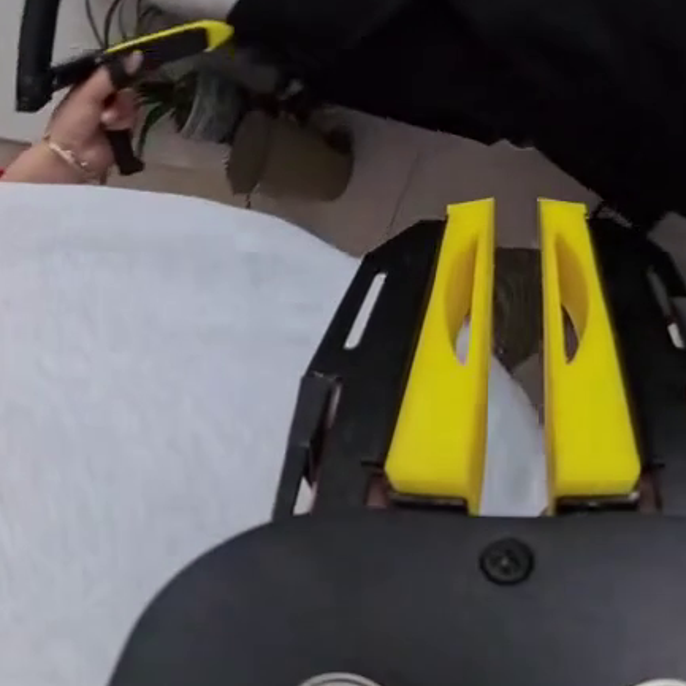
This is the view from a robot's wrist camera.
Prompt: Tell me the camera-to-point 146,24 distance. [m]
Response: 1.34 m.

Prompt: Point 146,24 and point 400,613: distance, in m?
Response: 1.88 m.

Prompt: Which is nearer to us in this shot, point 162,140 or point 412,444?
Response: Point 412,444.

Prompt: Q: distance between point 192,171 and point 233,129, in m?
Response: 0.32 m.

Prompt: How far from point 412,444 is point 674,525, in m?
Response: 0.04 m.

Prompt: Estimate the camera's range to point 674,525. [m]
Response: 0.04 m.

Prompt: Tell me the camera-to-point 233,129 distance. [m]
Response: 1.73 m.

